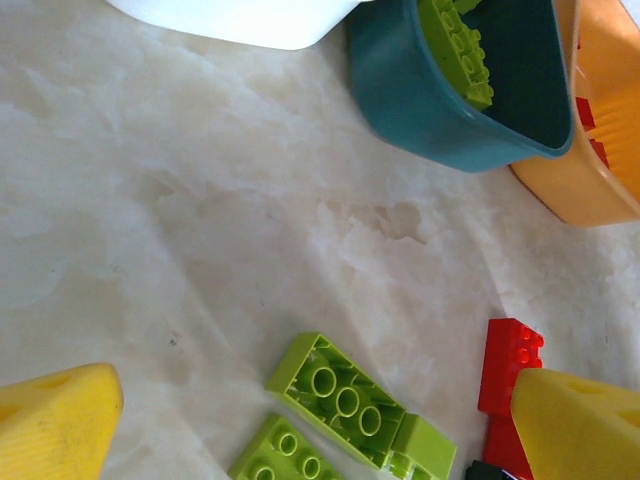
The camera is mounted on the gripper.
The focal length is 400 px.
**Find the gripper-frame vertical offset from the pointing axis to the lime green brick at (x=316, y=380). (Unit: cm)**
down: 6.3

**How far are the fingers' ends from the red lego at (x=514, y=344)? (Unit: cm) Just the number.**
21.3

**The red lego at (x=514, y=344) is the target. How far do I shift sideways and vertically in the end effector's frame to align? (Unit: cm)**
right: 13.1, then down: 10.1

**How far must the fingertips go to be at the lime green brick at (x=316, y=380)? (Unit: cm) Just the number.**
9.1

